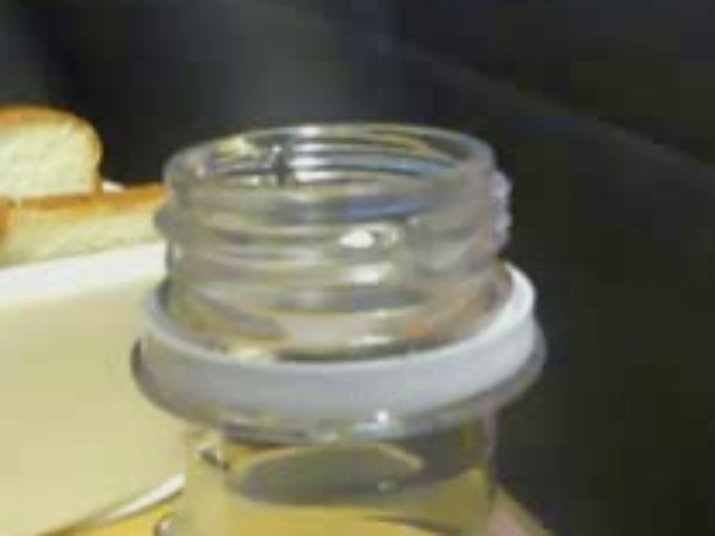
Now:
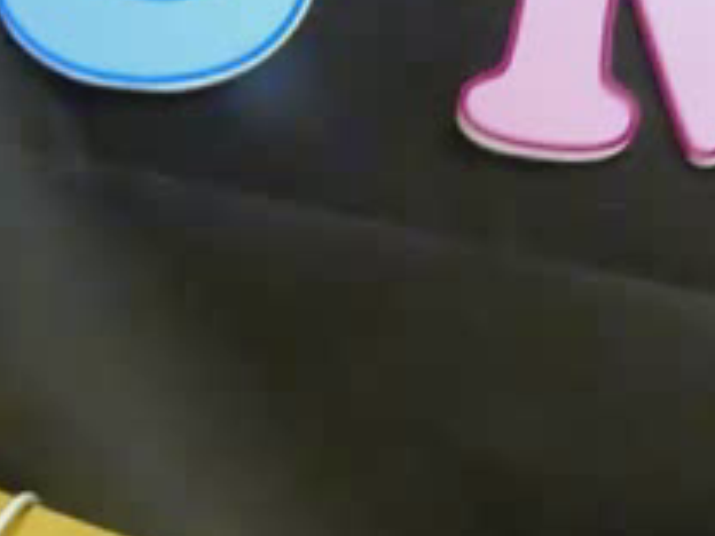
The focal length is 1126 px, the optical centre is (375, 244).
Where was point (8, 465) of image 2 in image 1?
hidden
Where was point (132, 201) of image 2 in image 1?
[443, 98]
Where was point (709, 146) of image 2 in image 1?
out of view
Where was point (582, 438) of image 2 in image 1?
out of view
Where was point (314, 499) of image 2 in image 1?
[576, 468]
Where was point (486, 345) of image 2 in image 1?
out of view
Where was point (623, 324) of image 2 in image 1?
out of view
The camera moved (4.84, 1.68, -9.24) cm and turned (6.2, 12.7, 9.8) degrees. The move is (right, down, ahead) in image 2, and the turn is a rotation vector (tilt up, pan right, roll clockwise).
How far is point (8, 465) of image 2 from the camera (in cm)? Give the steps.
Same point in image 1: hidden, so can't triangulate
Depth ≈ 83.6 cm
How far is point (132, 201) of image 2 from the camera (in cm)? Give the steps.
Same point in image 1: (443, 98)
Lens distortion: too large to triangulate
Depth ≈ 78.3 cm
